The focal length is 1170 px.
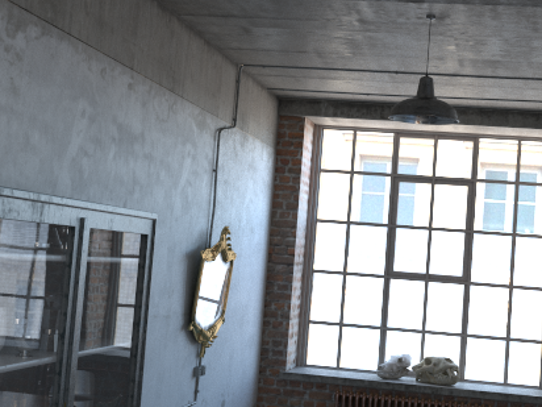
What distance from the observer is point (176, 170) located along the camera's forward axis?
30.5 ft

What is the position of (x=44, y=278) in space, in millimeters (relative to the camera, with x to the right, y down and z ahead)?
(-1012, 332, 5245)

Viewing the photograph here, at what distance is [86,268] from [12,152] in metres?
0.88

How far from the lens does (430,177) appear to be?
1373 cm

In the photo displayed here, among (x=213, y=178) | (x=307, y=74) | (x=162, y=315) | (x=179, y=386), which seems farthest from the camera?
(x=307, y=74)

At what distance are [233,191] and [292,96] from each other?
2.18 m

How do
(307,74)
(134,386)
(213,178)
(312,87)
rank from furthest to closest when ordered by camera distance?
(312,87) > (307,74) > (213,178) > (134,386)

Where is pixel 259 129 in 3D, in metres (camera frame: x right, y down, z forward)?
(-0.12, -0.78, 12.33)

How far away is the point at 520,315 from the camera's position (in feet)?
44.2

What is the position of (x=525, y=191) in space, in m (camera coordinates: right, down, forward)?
(2.96, -0.14, 13.54)

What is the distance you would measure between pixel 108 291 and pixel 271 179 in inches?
280

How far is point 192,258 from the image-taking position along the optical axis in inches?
393

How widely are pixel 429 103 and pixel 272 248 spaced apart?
546 cm

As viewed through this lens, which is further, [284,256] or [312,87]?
[284,256]

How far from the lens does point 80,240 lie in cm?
558

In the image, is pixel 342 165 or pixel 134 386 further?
pixel 342 165

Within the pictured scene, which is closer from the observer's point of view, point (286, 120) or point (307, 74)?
point (307, 74)

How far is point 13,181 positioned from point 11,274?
1.43 m

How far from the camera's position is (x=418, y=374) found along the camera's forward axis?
13.0 metres

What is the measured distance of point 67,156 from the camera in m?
6.96

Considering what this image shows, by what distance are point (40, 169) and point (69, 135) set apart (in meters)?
0.46

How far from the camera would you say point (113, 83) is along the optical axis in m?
7.67

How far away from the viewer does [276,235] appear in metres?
13.3
